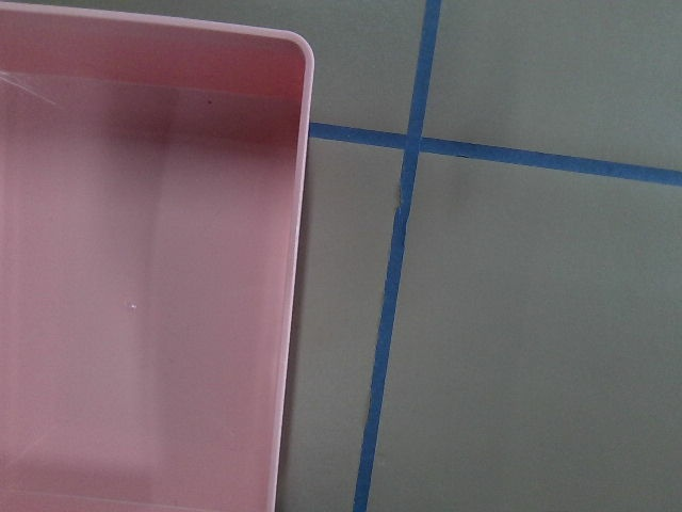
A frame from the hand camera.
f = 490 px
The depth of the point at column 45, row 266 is 350 mm.
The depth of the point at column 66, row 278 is 351 mm.
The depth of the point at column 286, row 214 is 346 mm.
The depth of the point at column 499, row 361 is 358 mm.
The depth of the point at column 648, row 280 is 352 mm.
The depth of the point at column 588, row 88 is 340 mm.
